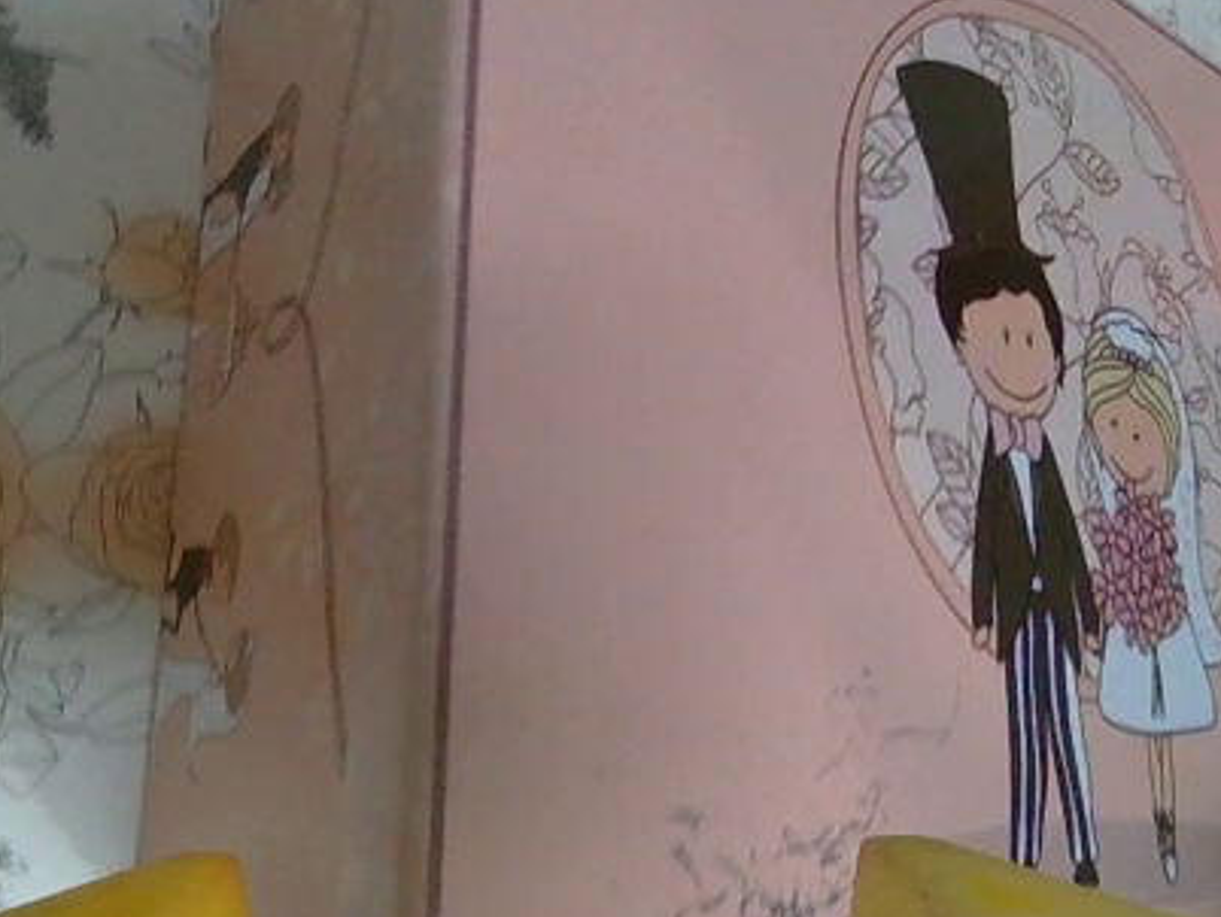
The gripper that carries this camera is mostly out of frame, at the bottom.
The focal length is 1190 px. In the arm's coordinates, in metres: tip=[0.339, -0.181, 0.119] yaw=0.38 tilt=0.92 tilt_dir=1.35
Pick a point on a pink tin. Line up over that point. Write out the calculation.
Pink tin: pixel (703, 505)
Spot straight below the gripper: (427, 891)
Offset right in the image: about 0.034 m
Offset up in the image: about 0.040 m
Image right, in the arm's axes = (cos(yaw), sin(yaw)) = (cos(0.38), sin(0.38)) = (0.929, 0.371)
Image up, in the arm's axes = (-sin(yaw), cos(yaw)) = (-0.371, 0.929)
Move = offset right * image right + offset up * image up = 0.034 * (0.929, 0.371) + 0.040 * (-0.371, 0.929) = (0.017, 0.050) m
Goal = tip + move = (0.339, -0.181) + (0.017, 0.050) = (0.356, -0.131) m
Distance to move = sqrt(0.017^2 + 0.050^2) = 0.053 m
Lined up already (within 0.02 m)? 0.053 >= 0.02, so no
